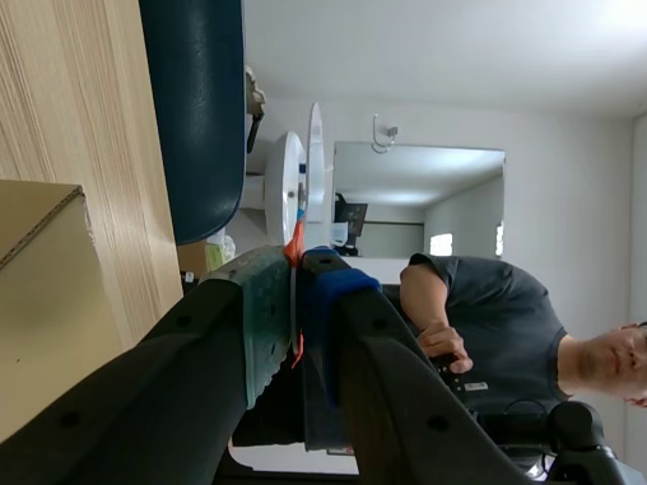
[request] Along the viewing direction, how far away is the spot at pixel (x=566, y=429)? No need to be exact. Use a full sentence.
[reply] The distance between the lens and the spot at pixel (x=566, y=429) is 3 ft.
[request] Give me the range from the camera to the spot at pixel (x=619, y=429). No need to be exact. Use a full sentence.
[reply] The camera is separated from the spot at pixel (x=619, y=429) by 8 ft.
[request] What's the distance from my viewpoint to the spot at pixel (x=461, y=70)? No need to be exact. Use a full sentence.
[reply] From the lens, the spot at pixel (x=461, y=70) is about 7 ft away.
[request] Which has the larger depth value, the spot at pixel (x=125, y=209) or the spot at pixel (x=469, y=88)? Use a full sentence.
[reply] Of the spot at pixel (x=125, y=209) and the spot at pixel (x=469, y=88), the one with the larger depth is the spot at pixel (x=469, y=88).
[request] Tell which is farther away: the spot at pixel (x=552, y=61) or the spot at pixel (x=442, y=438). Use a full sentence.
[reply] Depth comparison of the spot at pixel (x=552, y=61) and the spot at pixel (x=442, y=438): the farther is the spot at pixel (x=552, y=61).
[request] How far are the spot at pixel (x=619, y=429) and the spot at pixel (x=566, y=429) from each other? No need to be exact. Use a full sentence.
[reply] Going straight from the spot at pixel (x=619, y=429) to the spot at pixel (x=566, y=429) covers 6 ft.
